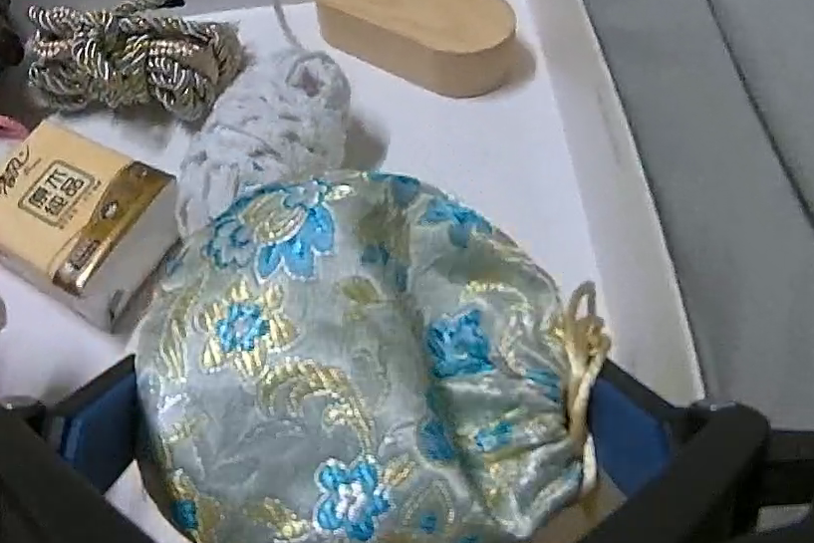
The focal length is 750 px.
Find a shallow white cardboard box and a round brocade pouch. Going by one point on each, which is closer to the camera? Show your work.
Shallow white cardboard box: at (542, 153), depth ≈ 27.1 cm
Round brocade pouch: at (365, 379), depth ≈ 11.4 cm
Compare the depths: 11.4 < 27.1
Closer to the camera: round brocade pouch
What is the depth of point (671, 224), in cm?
21.1
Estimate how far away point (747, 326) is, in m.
0.177
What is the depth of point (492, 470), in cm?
11.6
